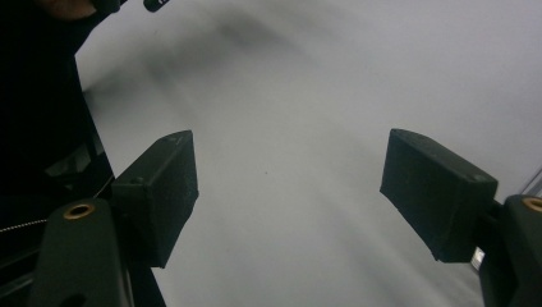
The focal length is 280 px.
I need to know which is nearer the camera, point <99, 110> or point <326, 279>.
Point <326, 279>
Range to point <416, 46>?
Approximately 21.5 cm
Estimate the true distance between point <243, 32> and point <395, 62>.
Approximately 17.0 cm
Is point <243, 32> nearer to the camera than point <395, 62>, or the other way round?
Point <395, 62>
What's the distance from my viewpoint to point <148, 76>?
Approximately 33.7 cm
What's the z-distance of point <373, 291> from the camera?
Approximately 15.0 cm
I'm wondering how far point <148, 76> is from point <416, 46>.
Approximately 28.9 cm
